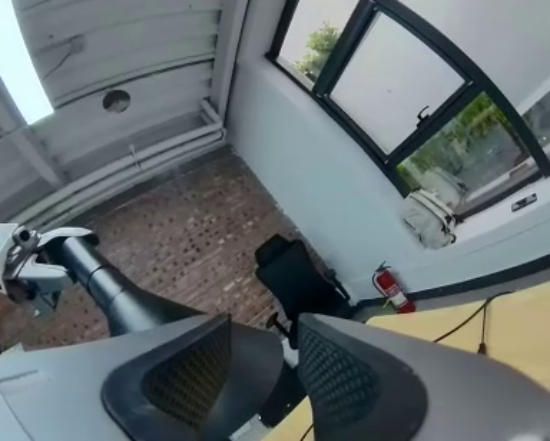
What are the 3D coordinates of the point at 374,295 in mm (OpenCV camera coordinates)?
(975, 735, 1987)

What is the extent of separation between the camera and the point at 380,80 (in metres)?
1.27

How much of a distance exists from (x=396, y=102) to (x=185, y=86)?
191.9 cm

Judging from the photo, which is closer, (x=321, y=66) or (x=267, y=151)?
(x=321, y=66)

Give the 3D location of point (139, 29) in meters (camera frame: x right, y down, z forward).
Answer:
(-0.984, -1.418, 1.104)

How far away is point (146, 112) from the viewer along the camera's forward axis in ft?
6.00

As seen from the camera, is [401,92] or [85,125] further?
[85,125]

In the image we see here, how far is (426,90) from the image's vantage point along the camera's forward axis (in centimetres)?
109.3

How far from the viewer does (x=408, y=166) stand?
1544mm

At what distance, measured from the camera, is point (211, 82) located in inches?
80.37

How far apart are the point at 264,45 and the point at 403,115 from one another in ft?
4.53

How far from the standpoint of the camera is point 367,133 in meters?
1.57

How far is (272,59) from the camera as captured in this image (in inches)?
68.92

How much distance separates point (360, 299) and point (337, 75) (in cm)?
215.0

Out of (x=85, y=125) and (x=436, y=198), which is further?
(x=85, y=125)

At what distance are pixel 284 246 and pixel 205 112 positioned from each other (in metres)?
1.72

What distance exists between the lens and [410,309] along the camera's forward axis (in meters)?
1.52
